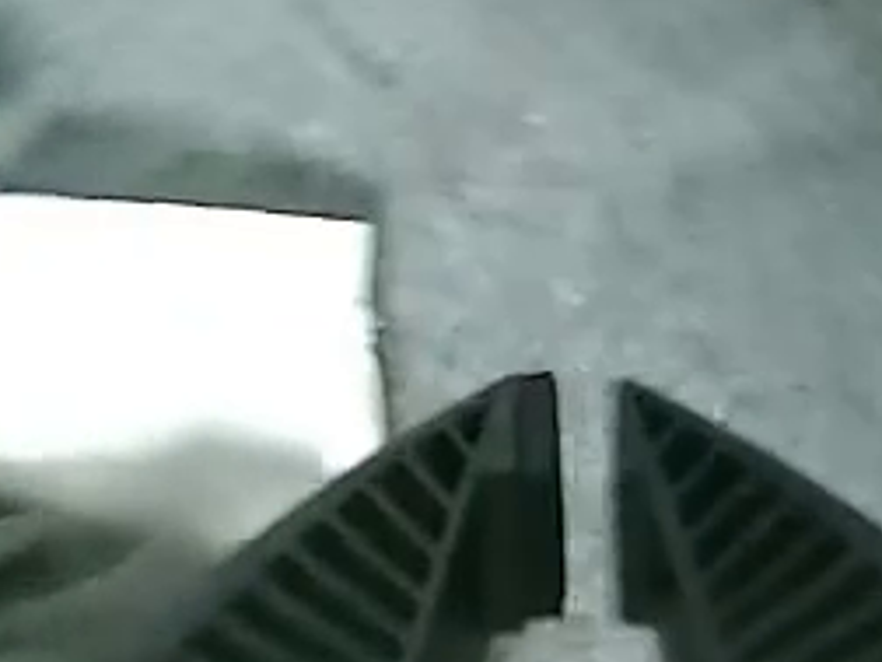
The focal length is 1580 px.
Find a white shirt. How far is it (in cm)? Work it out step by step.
Location: (117, 341)
Edges: (98, 513), (123, 206)
Size in the image = sqrt((123 - 98)^2 + (513 - 206)^2) = 308 px
Actual size ≈ 4.7 cm
Depth = focal length * actual size / size in the image = 1580 * 4.7 / 308 = 24.1 cm
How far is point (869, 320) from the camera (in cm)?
24.9
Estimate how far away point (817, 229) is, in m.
0.25
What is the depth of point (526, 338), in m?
0.26
